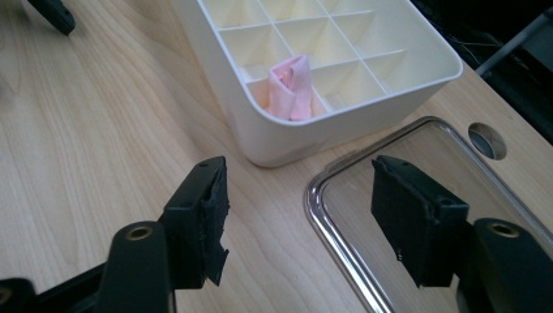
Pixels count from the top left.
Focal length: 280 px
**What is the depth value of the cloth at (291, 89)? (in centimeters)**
Maybe 20.8 centimeters.

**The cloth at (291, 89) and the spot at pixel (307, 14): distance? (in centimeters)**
Around 14.2 centimeters, point to point.

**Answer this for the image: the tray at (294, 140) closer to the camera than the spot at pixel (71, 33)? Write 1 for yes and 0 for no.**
1

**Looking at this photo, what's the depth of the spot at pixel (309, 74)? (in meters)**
Roughly 0.216 meters.

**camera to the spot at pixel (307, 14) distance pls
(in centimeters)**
Maybe 30.4 centimeters.

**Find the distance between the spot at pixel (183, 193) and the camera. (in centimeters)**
It's roughly 7.4 centimeters from the lens.

